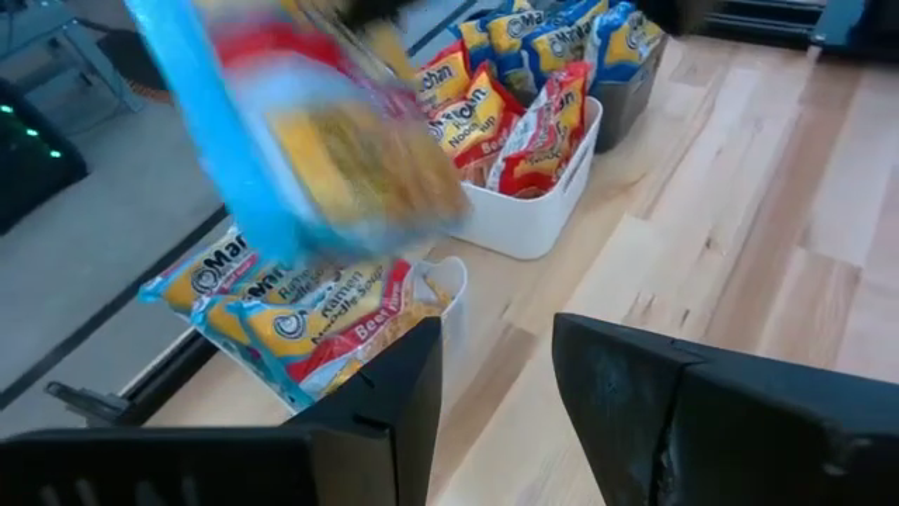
Input: In the real world, how long is the red-and-yellow plastic Maruchan packet seen at 548,134?
A. 128 millimeters
B. 58 millimeters
C. 86 millimeters
Output: A
Input: Find the distance between the white plastic bin seen at 513,225 and the logo seen at 288,323.
A. 186 millimeters
B. 1069 millimeters
C. 596 millimeters
D. 333 millimeters
Output: A
Input: What's the range from the camera to the white plastic bin seen at 513,225?
A. 86 millimeters
B. 368 millimeters
C. 761 millimeters
D. 178 millimeters
Output: B
Input: Which one is closer up, the logo seen at 288,323 or the red-and-yellow plastic Maruchan packet seen at 548,134?
A. the logo
B. the red-and-yellow plastic Maruchan packet
Output: A
